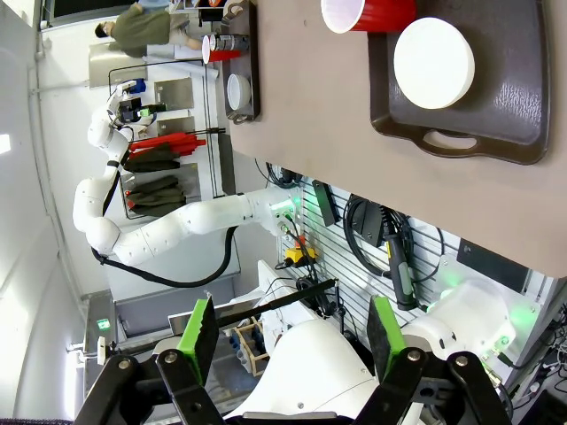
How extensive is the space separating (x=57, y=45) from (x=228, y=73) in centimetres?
409.5

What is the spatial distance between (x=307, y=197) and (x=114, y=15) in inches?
180.59

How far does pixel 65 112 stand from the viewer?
3.474 metres

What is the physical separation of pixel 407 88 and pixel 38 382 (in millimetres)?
3567

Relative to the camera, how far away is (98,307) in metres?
3.957

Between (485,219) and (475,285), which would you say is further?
(475,285)

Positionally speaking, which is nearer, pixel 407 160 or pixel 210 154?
pixel 407 160

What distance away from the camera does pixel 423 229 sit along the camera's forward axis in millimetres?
646

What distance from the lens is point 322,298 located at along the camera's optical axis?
3.415 feet

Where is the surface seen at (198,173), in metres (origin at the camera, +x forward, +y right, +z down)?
(4.245, -1.173, -0.630)

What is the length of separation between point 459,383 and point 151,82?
452.1 centimetres

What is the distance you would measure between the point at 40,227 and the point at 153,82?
239.2cm

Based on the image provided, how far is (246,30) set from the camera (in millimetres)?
875

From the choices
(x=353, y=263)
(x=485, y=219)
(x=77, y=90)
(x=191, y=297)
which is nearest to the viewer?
(x=485, y=219)

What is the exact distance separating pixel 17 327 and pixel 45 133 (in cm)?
266.2

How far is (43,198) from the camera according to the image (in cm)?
343.3

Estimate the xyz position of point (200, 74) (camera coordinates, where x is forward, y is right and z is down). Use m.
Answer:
(3.963, -1.133, -1.962)

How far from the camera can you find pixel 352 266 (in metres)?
0.908

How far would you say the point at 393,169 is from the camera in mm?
492

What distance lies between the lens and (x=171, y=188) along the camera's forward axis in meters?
3.964

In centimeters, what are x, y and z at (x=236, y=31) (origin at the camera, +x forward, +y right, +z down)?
(95.1, -16.2, -63.6)

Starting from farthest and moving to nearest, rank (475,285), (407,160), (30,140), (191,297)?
(191,297), (30,140), (475,285), (407,160)

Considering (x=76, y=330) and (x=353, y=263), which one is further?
(x=76, y=330)
